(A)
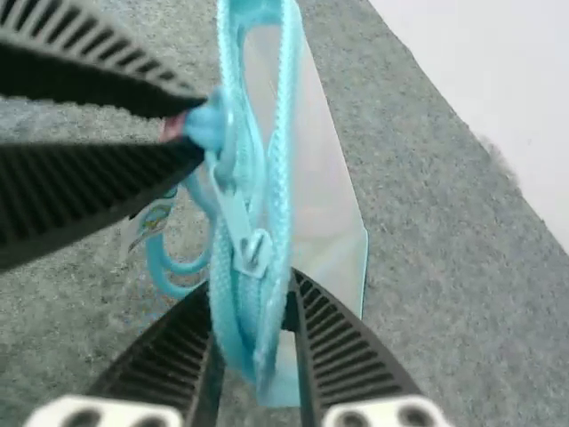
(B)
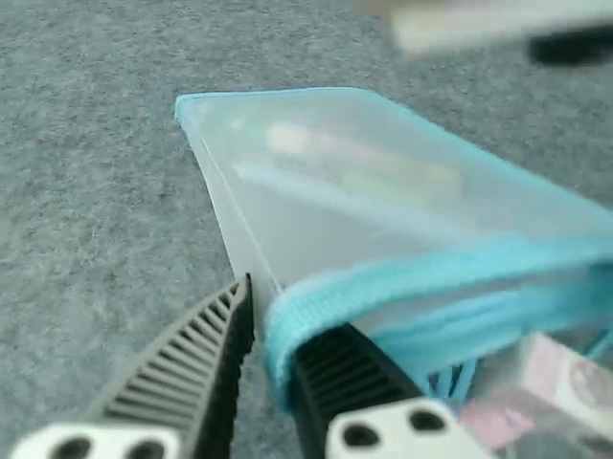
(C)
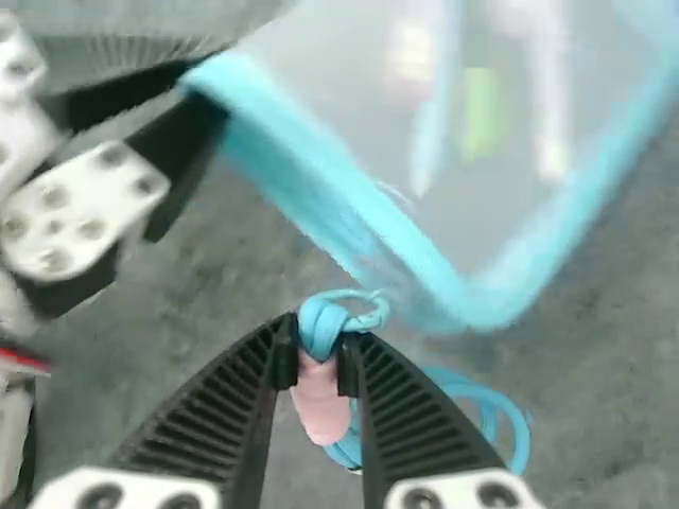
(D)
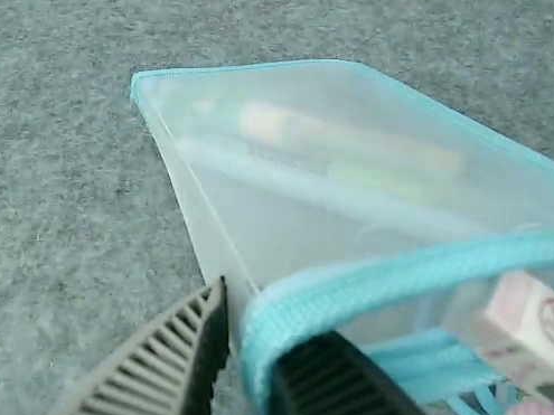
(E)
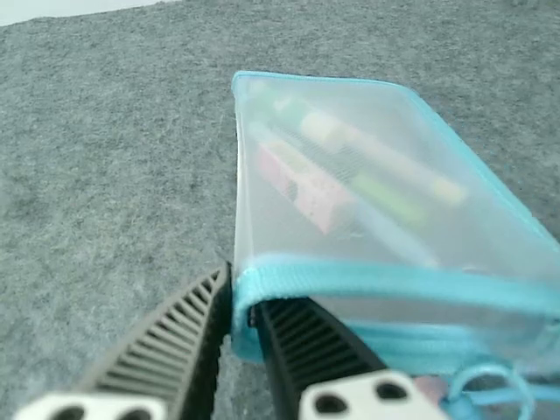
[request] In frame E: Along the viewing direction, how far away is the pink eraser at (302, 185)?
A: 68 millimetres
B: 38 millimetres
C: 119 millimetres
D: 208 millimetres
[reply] D
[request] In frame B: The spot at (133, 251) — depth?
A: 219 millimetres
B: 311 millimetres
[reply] A
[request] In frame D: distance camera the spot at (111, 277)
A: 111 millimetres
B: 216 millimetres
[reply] B
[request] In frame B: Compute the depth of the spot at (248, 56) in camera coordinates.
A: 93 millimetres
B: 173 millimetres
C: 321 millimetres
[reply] C
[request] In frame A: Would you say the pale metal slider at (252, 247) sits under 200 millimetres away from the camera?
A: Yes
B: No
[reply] A
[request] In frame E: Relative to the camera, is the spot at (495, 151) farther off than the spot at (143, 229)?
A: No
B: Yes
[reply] B
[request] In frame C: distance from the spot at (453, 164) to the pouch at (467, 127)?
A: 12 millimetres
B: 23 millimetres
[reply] B
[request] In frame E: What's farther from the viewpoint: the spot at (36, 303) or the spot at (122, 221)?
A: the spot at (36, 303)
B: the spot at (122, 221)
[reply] B
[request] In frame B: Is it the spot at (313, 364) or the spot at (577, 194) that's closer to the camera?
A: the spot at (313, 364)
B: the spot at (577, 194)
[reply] A
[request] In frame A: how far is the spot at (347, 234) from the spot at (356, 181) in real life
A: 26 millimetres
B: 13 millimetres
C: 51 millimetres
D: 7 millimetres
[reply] C
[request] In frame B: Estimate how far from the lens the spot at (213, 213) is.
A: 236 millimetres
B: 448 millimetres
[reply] A
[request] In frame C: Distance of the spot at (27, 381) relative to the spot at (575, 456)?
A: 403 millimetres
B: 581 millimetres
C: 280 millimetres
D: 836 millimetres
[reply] C
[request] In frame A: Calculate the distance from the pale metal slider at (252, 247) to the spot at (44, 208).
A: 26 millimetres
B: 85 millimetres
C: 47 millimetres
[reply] C
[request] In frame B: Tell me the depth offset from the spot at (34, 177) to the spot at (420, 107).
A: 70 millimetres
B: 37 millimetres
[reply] A
